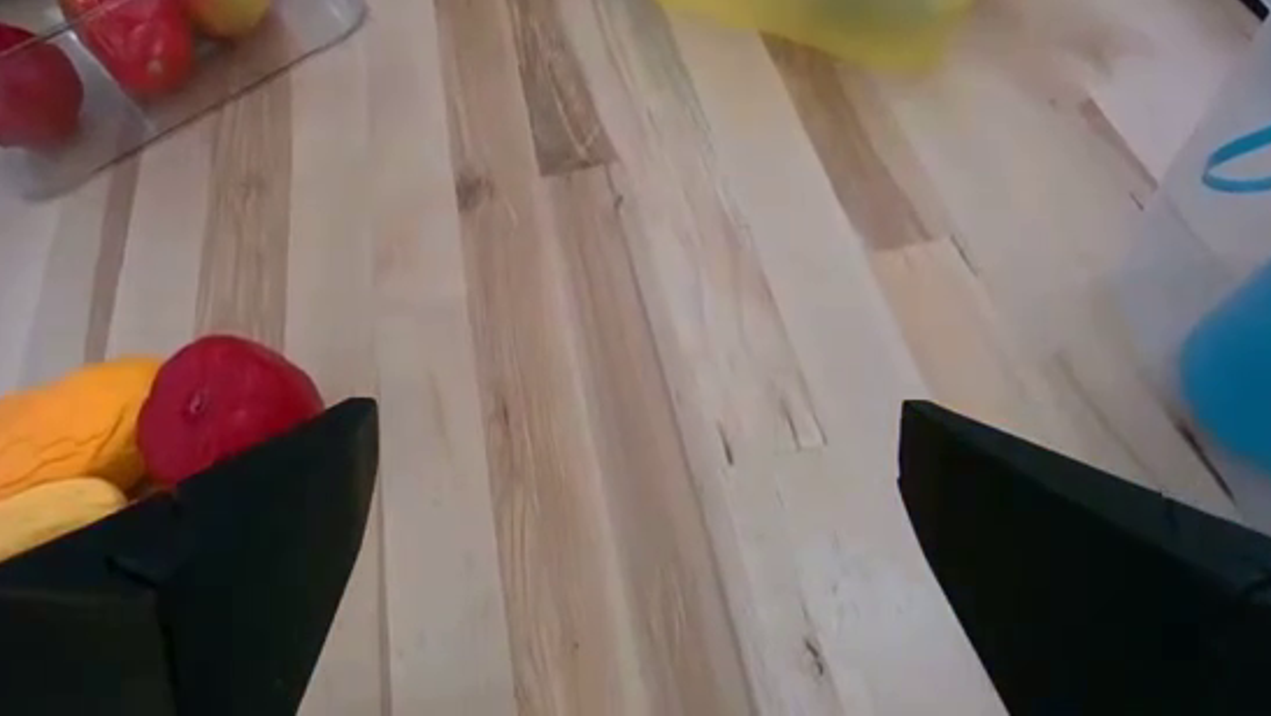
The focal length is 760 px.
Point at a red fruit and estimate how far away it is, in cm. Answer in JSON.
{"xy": [233, 394], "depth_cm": 27.6}
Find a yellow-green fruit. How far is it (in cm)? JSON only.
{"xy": [63, 505], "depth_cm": 27.1}
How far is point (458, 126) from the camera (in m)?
0.41
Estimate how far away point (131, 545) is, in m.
0.06
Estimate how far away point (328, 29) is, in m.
0.45
